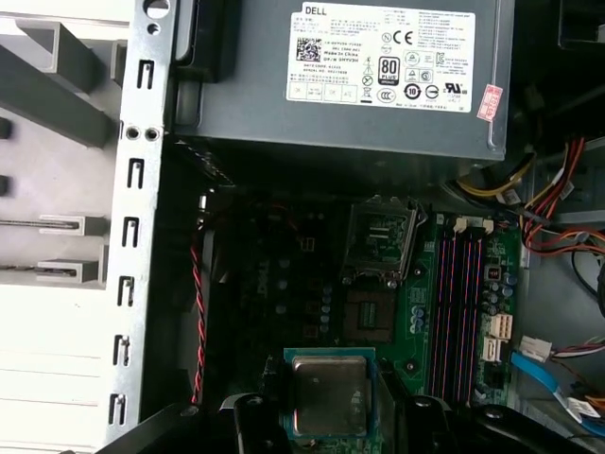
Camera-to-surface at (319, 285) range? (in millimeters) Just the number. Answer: 288
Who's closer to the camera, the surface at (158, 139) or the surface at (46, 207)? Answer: surface at (158, 139)
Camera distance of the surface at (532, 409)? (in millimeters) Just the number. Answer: 293
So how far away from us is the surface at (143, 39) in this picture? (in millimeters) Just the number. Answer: 140
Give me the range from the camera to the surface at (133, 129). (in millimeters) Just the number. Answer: 140
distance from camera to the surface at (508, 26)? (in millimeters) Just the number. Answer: 155
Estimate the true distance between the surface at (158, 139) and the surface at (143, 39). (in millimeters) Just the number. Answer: 39
